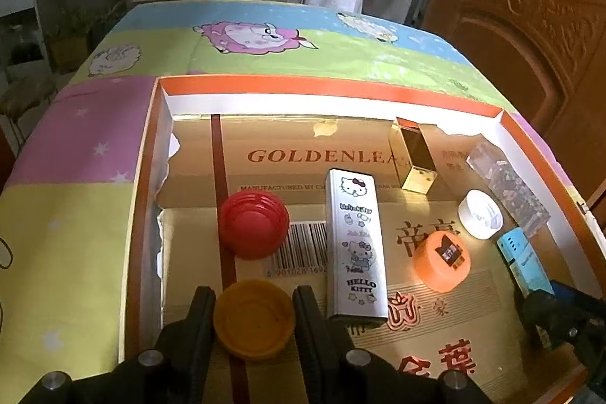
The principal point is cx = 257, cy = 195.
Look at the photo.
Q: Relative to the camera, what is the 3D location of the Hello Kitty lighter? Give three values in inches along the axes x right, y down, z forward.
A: (1.7, 0.6, 5.5)
